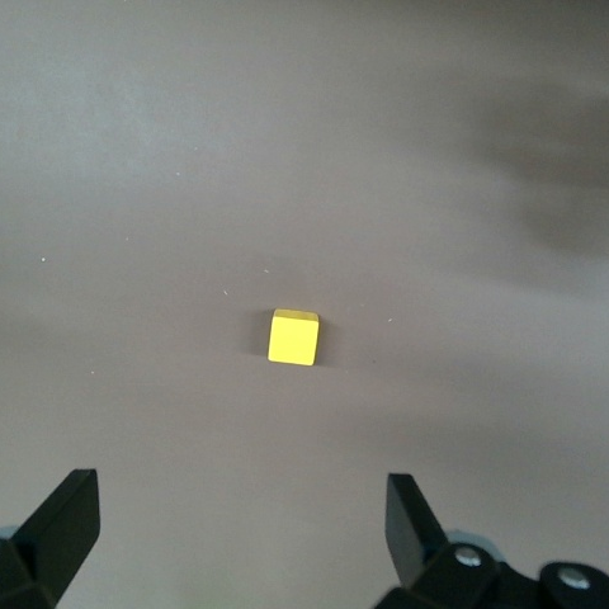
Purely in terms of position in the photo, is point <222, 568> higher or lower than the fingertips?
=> Lower.
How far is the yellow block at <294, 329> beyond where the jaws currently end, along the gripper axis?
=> Approx. 36.3 cm.
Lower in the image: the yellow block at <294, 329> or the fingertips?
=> The fingertips.
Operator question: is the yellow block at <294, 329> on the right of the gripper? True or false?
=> True.
